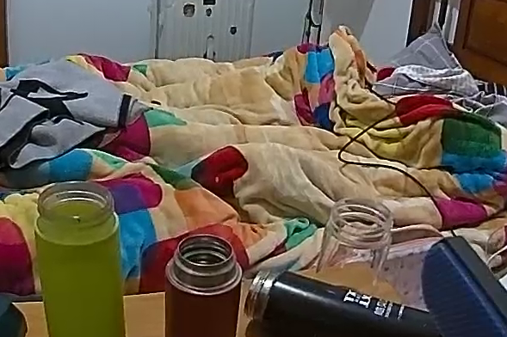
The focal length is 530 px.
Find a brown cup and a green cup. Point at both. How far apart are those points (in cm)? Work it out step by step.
Brown cup: pixel (202, 271), depth ≈ 38.2 cm
Green cup: pixel (77, 224), depth ≈ 34.6 cm
Offset across the image ≈ 9.6 cm
Depth offset = 38.2 - 34.6 = 3.6 cm
Total distance = √(offset across the image² + depth offset²) = √(9.6² + 3.6²) = 10.3 cm
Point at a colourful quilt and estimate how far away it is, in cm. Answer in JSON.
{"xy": [245, 150], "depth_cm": 88.5}
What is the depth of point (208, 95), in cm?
128.3
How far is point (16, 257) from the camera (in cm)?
64.6
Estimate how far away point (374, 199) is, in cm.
87.6
